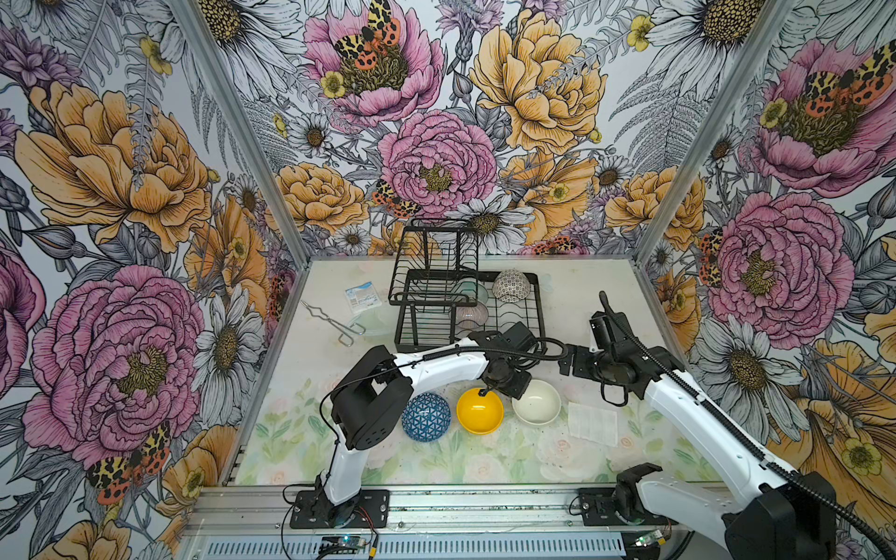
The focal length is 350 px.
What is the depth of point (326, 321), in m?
1.068
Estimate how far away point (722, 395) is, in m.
0.906
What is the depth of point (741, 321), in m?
0.846
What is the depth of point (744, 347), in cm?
83.7
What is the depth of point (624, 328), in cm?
56.9
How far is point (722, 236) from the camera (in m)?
0.903
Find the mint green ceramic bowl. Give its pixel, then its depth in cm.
(471, 290), 81.8 cm
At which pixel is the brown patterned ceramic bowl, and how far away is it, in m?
(510, 285), 1.120 m
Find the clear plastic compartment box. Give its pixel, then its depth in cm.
(593, 424), 87.2 cm
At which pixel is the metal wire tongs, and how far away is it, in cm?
(346, 332), 104.8 cm
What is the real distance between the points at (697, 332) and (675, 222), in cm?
34.5
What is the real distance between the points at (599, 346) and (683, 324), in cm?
57.3
